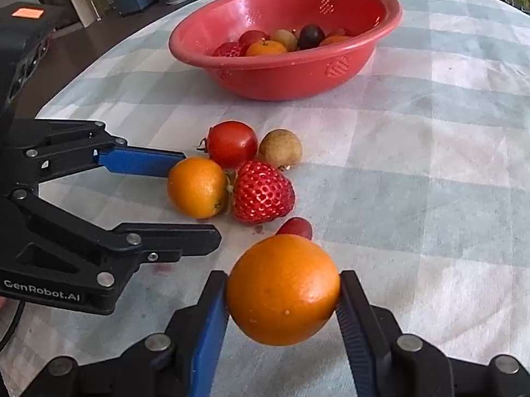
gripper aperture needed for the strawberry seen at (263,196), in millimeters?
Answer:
34 millimeters
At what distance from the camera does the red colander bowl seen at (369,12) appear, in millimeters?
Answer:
267 millimeters
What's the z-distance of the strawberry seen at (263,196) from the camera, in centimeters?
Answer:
17.5 centimeters
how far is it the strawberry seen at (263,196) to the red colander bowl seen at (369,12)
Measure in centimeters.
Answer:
21.0 centimeters
